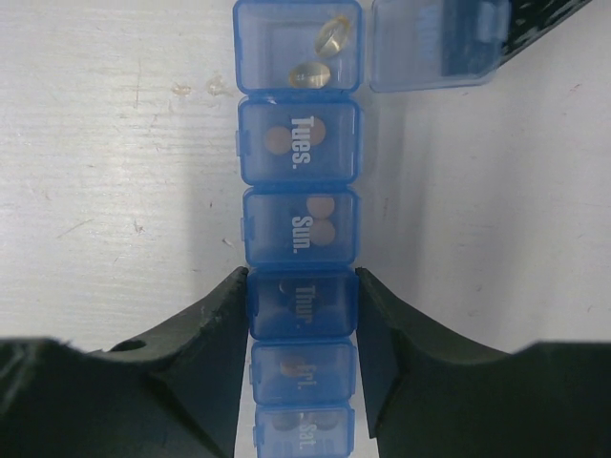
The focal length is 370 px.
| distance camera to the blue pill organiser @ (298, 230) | 12.4 centimetres |
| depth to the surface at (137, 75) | 13.1 centimetres |
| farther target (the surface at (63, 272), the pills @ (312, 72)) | The surface at (63, 272) |
